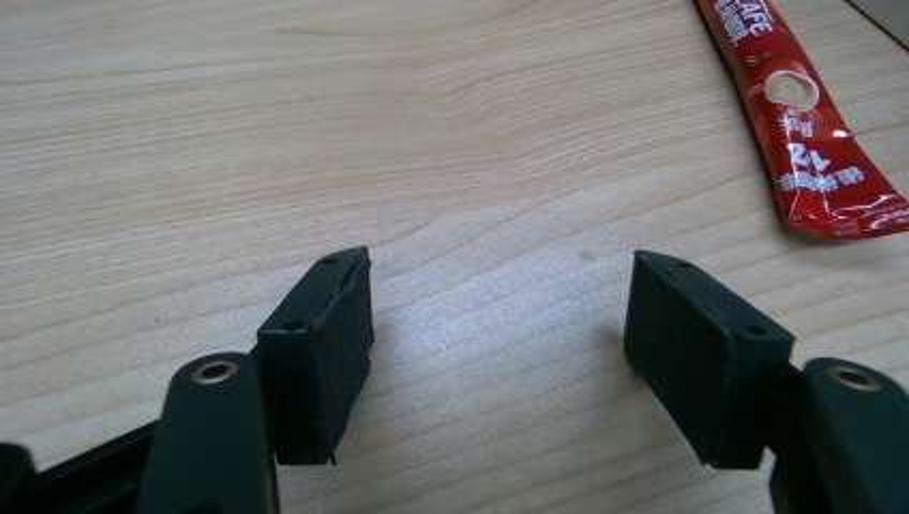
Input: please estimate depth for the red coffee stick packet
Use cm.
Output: It's roughly 12.0 centimetres from the lens.
